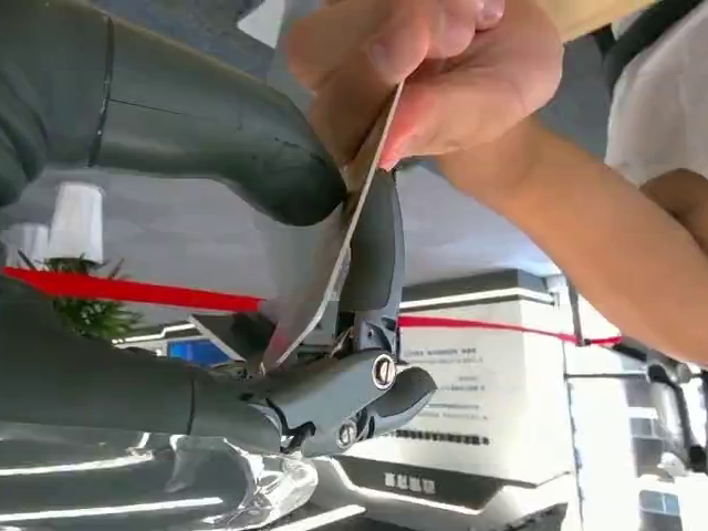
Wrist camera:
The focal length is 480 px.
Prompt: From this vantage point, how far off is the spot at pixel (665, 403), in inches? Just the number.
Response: 63.5

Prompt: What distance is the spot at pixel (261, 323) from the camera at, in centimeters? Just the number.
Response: 113.7

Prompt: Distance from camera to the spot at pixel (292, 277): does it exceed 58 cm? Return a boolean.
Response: true

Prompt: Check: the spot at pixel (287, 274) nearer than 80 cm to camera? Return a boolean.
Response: false

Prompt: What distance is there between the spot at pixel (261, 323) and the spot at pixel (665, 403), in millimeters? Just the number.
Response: 1374

